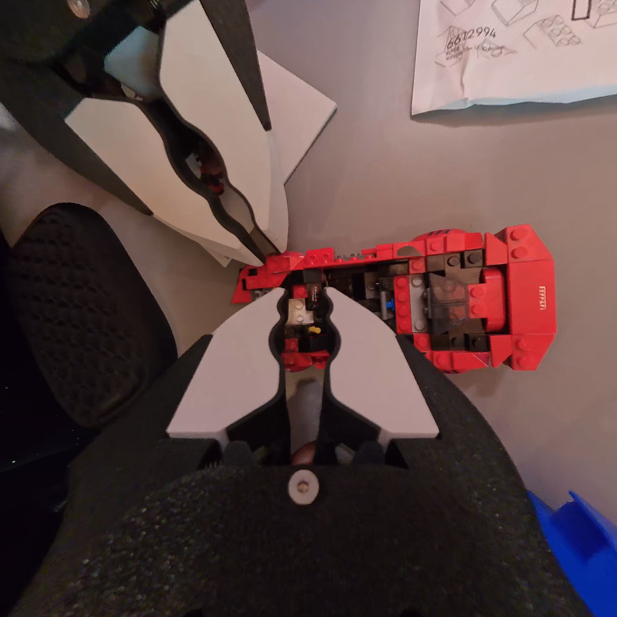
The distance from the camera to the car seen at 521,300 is one hundred fourteen millimetres.
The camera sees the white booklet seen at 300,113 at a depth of one hundred sixty-six millimetres.
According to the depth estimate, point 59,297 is two hundred eleven millimetres from the camera.
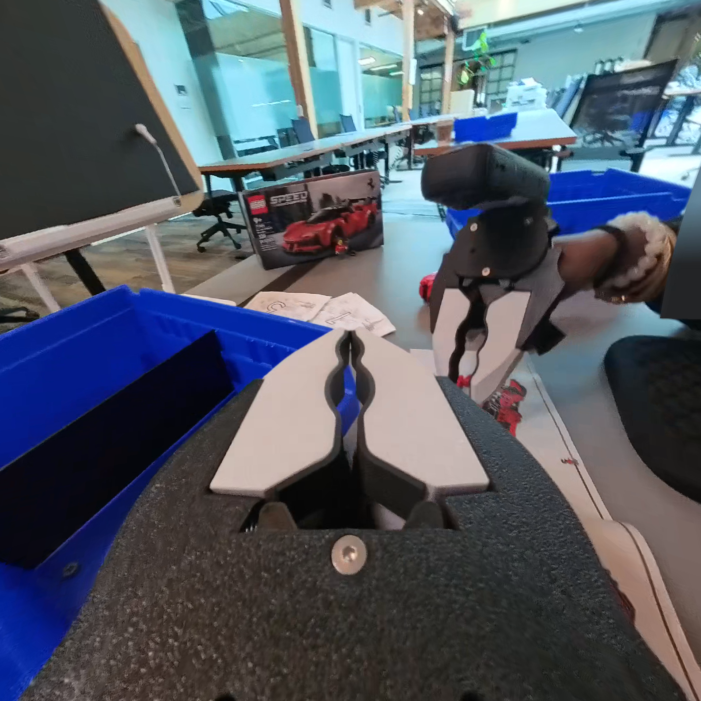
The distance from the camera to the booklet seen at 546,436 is two hundred forty millimetres.
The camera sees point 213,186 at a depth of four thousand four hundred one millimetres.
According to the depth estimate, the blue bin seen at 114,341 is three hundred twenty-four millimetres from the camera.
